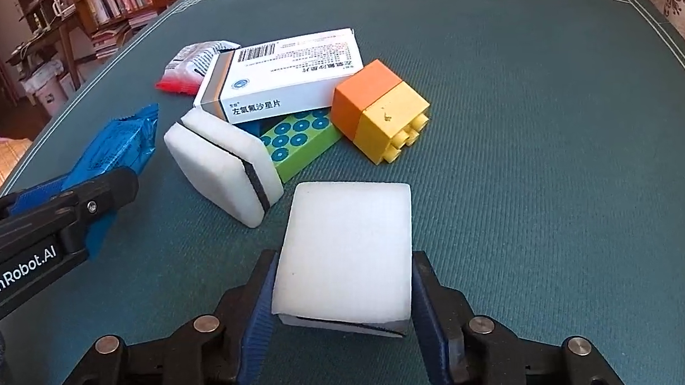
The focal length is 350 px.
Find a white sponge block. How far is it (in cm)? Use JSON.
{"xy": [345, 260], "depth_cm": 10.5}
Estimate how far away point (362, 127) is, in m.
0.172
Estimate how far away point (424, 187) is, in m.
0.170
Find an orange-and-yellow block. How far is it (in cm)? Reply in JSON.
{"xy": [376, 109], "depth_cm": 16.4}
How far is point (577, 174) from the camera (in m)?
0.153
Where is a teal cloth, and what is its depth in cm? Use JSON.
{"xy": [584, 174], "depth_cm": 15.2}
